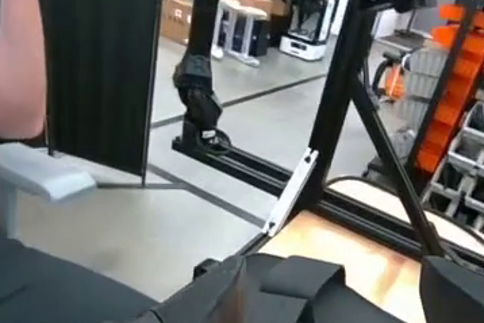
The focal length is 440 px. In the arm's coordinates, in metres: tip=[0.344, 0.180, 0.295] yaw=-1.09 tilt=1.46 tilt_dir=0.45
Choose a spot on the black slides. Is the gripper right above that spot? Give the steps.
Black slides: at (327, 320)
Spot straight below the gripper: below the image
Offset right in the image: about 0.087 m
Offset up in the image: about 0.284 m
Image right, in the arm's axes = (cos(yaw), sin(yaw)) = (cos(-1.09), sin(-1.09)) = (0.462, -0.887)
Image up, in the arm's axes = (-sin(yaw), cos(yaw)) = (0.887, 0.462)
Move = offset right * image right + offset up * image up = 0.087 * (0.462, -0.887) + 0.284 * (0.887, 0.462) = (0.292, 0.054) m
Goal = tip + move = (0.344, 0.180) + (0.292, 0.054) = (0.636, 0.234) m
Length of the move = sqrt(0.292^2 + 0.054^2) = 0.297 m
Lined up (within 0.02 m)? 0.297 >= 0.02, so no
